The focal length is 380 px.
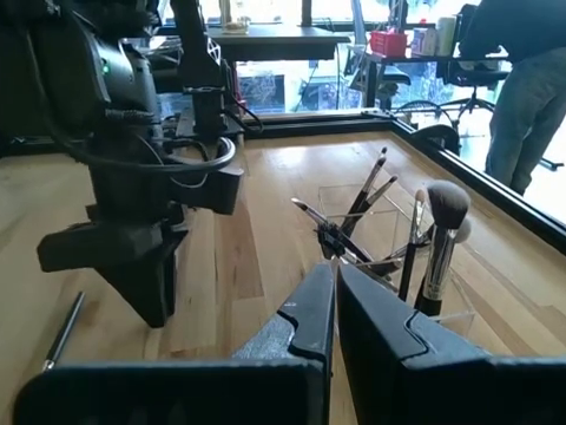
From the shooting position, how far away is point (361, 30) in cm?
319.8

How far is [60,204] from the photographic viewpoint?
52.2cm

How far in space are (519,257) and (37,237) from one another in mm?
535

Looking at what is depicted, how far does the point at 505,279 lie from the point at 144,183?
337 mm

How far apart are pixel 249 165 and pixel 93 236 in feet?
1.33

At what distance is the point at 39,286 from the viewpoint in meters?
0.38

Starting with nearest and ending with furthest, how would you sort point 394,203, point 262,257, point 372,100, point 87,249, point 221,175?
point 87,249 < point 221,175 < point 262,257 < point 394,203 < point 372,100

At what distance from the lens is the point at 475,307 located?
330 millimetres

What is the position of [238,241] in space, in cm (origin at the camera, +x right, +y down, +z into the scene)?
(-4.9, 3.3, 43.7)

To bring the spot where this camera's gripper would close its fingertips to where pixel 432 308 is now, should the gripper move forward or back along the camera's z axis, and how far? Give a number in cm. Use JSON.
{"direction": "forward", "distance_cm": 12.7}

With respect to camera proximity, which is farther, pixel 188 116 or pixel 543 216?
pixel 188 116

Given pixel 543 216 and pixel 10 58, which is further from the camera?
pixel 543 216

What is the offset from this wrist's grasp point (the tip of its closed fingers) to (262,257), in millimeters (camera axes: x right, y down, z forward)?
(-38, 29, 299)

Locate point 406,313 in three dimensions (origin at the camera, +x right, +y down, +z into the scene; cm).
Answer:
(2.4, 2.0, 7.4)

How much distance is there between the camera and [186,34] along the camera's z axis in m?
0.59

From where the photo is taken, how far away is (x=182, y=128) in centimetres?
74.7

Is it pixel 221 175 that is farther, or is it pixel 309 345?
pixel 221 175

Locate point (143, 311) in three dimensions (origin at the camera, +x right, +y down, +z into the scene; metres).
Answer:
(-0.108, 0.076, 0.302)

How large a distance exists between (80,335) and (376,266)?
246 mm

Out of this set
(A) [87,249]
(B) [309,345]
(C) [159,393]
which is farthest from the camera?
(A) [87,249]

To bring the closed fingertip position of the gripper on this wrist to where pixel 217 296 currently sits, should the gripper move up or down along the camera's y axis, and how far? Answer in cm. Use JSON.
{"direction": "down", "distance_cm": 5.9}

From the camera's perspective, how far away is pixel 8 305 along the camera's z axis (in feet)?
1.16

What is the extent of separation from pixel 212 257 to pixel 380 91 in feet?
9.95

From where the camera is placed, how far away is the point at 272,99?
3515 mm

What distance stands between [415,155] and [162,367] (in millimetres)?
684

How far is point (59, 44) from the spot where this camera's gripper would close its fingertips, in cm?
19.8

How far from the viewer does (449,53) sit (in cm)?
233.1
